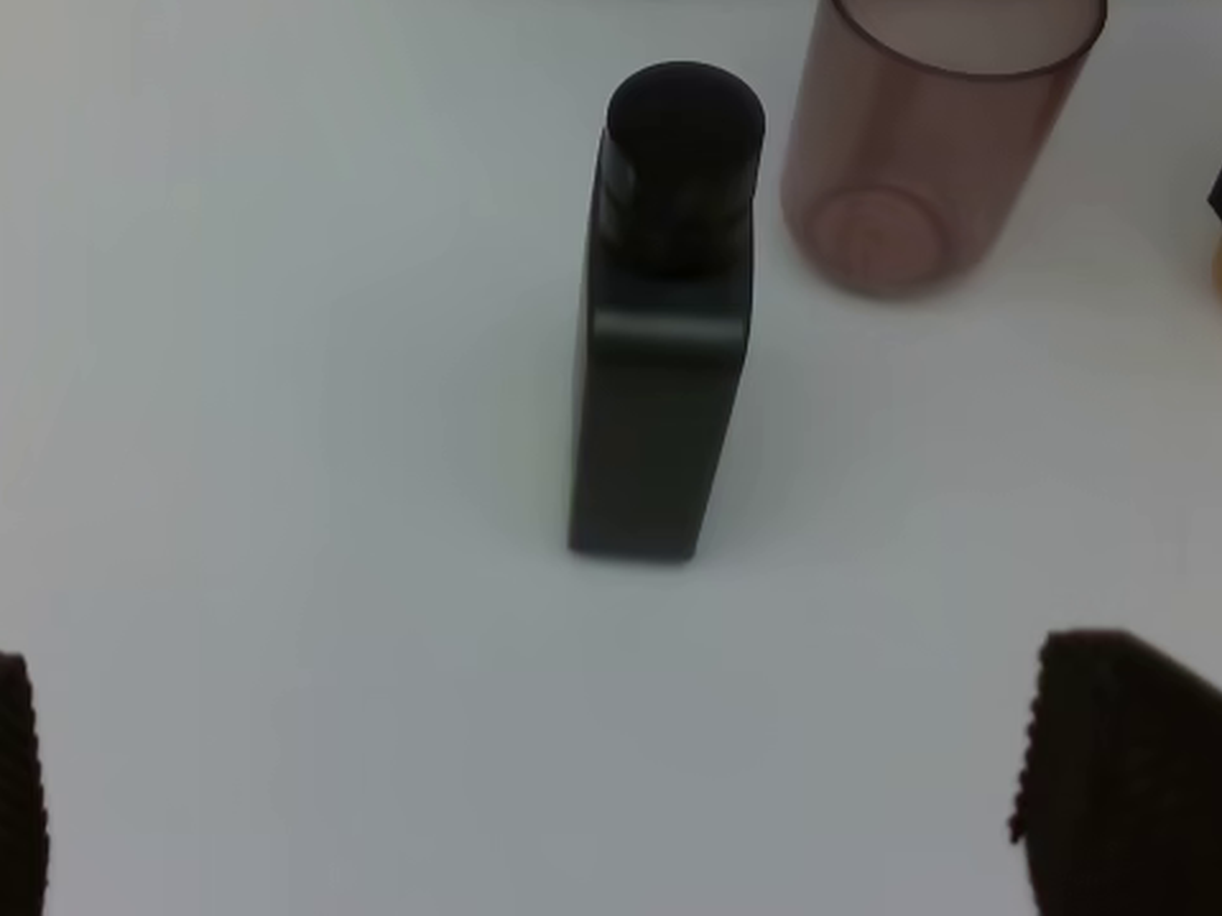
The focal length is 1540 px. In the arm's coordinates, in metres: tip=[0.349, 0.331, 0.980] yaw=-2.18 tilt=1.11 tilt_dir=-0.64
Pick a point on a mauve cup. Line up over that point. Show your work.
Mauve cup: at (963, 11)
Where the gripper would land: below the image
Error right in the image ≈ 0.127 m
Error up in the image ≈ 0.260 m
Image right, in the arm's axes = (cos(yaw), sin(yaw)) = (cos(-2.18), sin(-2.18)) = (-0.572, -0.820)
Image up, in the arm's axes = (-sin(yaw), cos(yaw)) = (0.820, -0.572)
Move = error right · image right + error up · image up = 0.127 · (-0.572, -0.820) + 0.260 · (0.820, -0.572) = (0.141, -0.253) m
New position = tip + move = (0.349, 0.331) + (0.141, -0.253) = (0.490, 0.078) m
Distance to move = √(0.141² + (-0.253)²) = 0.290 m
Lined up before the move (within 0.02 m)? 0.290 ≥ 0.02, so no
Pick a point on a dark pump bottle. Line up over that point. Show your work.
Dark pump bottle: at (672, 215)
Where the gripper would land: below the image
Error right in the image ≈ 0.038 m
Error up in the image ≈ 0.151 m
Image right, in the arm's axes = (cos(yaw), sin(yaw)) = (cos(-2.18), sin(-2.18)) = (-0.572, -0.820)
Image up, in the arm's axes = (-sin(yaw), cos(yaw)) = (0.820, -0.572)
Move = error right · image right + error up · image up = 0.038 · (-0.572, -0.820) + 0.151 · (0.820, -0.572) = (0.102, -0.118) m
New position = tip + move = (0.349, 0.331) + (0.102, -0.118) = (0.451, 0.213) m
Distance to move = √(0.102² + (-0.118)²) = 0.156 m
Lined up before the move (within 0.02 m)? 0.156 ≥ 0.02, so no
